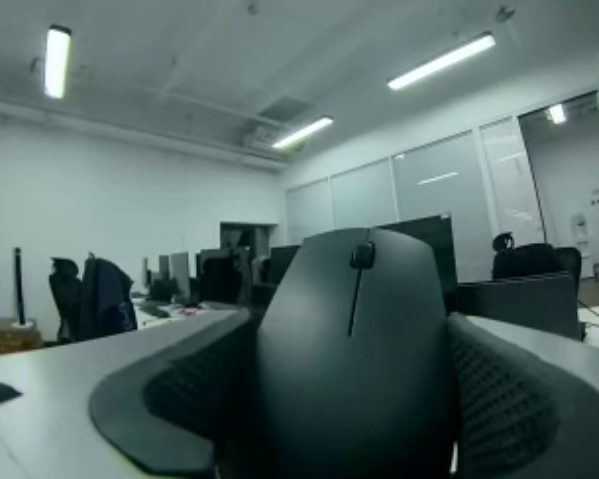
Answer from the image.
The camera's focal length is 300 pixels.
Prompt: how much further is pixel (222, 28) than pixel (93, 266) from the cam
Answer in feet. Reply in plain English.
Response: About 6.4 ft further away.

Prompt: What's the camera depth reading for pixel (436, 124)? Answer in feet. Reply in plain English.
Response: I'd estimate 12.4 ft.

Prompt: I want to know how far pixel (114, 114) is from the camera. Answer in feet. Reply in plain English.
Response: The camera is 15.5 ft from pixel (114, 114).

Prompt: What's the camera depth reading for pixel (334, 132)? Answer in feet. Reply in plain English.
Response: Depth: 17.8 ft.

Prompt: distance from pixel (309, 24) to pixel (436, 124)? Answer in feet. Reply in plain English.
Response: Around 7.7 ft.

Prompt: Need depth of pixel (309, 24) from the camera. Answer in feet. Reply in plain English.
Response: It's roughly 10.8 ft from the lens.

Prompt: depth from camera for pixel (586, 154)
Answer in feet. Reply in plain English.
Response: 10.2 ft from the camera.

